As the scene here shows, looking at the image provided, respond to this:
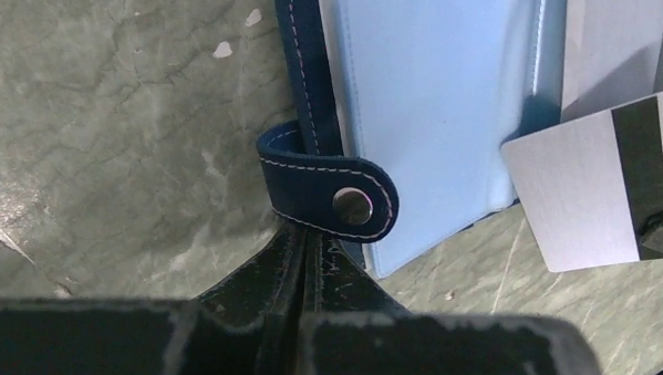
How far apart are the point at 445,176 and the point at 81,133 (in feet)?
0.34

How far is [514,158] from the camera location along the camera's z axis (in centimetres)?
16.0

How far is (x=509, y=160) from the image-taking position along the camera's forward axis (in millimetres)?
160

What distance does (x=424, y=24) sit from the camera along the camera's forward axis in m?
0.12

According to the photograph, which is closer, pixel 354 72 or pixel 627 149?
pixel 354 72

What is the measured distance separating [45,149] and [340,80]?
7.3 cm

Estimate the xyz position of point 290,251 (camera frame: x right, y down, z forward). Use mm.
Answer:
(-9, 14, 106)

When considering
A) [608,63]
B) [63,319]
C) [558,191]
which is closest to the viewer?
[63,319]

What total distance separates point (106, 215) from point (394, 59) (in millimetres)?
86

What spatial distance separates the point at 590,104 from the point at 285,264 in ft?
0.39

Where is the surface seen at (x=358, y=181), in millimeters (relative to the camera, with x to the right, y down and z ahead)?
(6, -1, 108)

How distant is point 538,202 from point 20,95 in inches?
6.38

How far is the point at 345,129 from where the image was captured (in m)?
0.13

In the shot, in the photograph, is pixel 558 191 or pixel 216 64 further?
pixel 558 191

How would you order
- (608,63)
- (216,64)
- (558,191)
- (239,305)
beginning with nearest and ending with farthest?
(239,305) < (216,64) < (608,63) < (558,191)

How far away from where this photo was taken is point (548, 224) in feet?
0.59

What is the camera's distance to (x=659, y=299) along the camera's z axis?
298 millimetres

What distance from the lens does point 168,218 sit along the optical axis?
135 mm

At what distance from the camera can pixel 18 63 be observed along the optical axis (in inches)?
3.95

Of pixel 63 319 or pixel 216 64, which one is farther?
pixel 216 64

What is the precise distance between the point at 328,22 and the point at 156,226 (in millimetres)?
73

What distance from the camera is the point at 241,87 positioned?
12.2 centimetres

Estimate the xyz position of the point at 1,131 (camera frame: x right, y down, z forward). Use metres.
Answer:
(-0.075, -0.013, 0.106)
